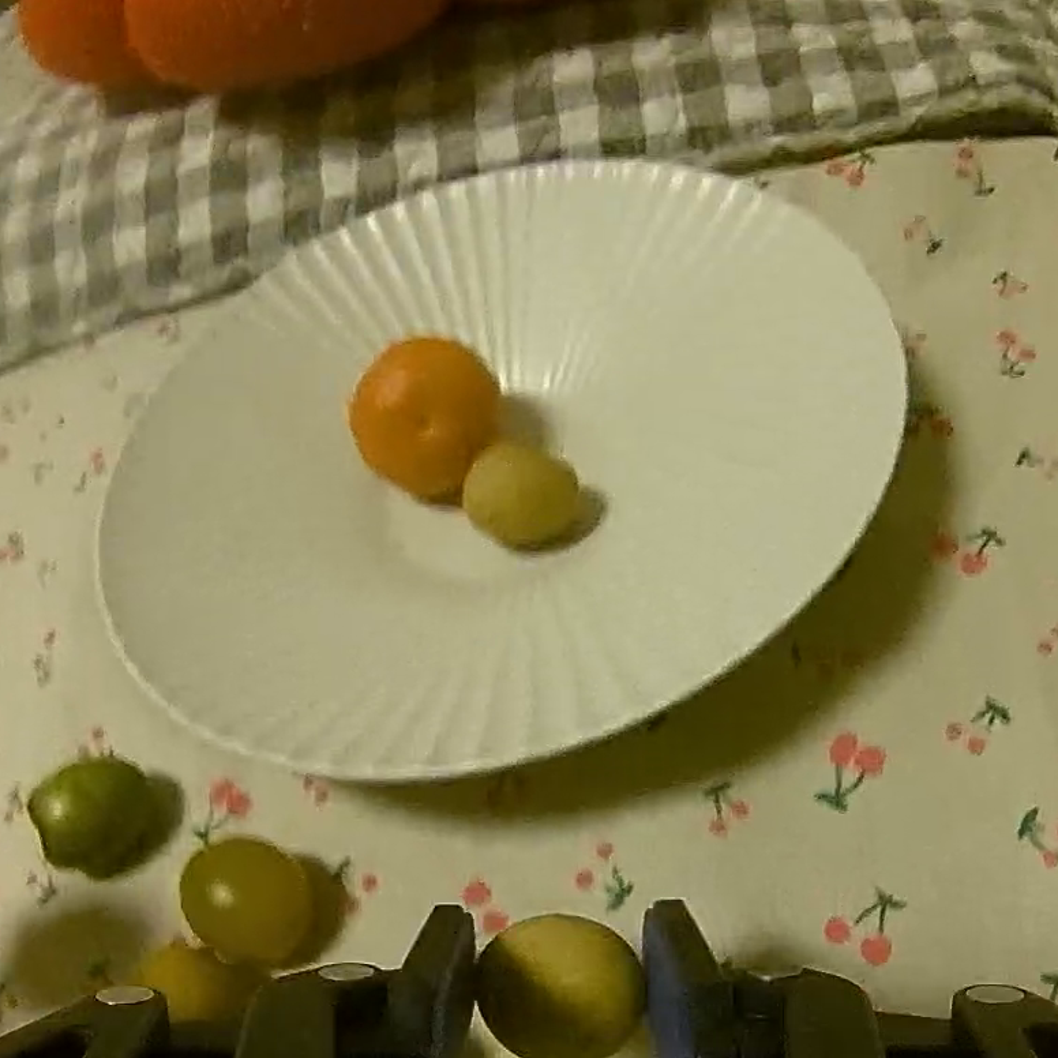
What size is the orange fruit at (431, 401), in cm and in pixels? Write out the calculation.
Real size ≈ 4.1 cm
Edges: (381, 476), (468, 349)
Apparent size = √((468 − 381)² + (476 − 349)²) = 154 px
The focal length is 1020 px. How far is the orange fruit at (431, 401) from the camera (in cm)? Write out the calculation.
Distance = focal length × real size / apparent size = 1020 × 4.1 / 154 = 27.2 cm
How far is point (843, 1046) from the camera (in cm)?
8.2
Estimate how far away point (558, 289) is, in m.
0.296
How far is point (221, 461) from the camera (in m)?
0.281
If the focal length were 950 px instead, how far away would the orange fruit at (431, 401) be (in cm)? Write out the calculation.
Distance = focal length × real size / apparent size = 950 × 4.1 / 154 = 25.3 cm
